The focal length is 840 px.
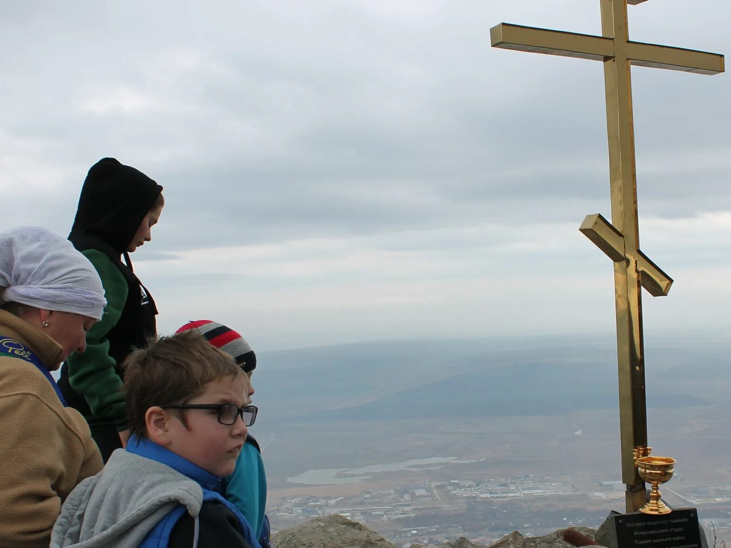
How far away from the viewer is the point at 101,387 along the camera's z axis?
288cm

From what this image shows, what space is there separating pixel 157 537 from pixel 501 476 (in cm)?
2031

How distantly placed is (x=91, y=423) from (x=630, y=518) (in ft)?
8.28

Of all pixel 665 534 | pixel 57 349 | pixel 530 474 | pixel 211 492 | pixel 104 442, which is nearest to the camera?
pixel 211 492

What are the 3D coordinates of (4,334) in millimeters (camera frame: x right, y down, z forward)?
(-895, 154, 2203)

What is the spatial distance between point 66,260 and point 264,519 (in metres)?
0.90

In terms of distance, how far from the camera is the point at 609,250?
429cm

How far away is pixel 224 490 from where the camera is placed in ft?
7.33

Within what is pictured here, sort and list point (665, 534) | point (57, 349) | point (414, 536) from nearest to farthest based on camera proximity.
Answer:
point (57, 349)
point (665, 534)
point (414, 536)

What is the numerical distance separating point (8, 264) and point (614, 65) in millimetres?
3316

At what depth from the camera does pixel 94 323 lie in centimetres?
255

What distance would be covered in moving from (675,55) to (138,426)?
3852mm

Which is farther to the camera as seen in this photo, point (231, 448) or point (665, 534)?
point (665, 534)

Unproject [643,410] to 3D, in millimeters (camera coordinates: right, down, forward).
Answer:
(1465, 722, 4294)

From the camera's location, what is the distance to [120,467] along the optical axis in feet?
6.17

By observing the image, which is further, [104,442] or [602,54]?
[602,54]

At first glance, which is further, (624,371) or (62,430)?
(624,371)

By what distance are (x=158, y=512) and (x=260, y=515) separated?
641 mm

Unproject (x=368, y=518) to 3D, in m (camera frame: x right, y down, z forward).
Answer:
(0.04, 2.76, 9.43)

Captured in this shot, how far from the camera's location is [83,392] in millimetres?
2897

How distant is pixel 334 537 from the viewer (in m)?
4.66

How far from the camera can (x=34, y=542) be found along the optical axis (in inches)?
76.2

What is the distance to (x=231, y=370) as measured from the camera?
6.47 ft
